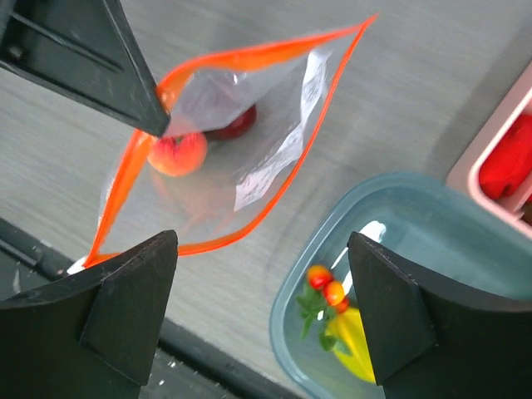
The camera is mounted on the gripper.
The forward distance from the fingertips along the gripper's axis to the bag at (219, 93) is 0.084 meters.
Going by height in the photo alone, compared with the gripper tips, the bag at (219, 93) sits higher.
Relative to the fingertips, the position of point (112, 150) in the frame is higher.
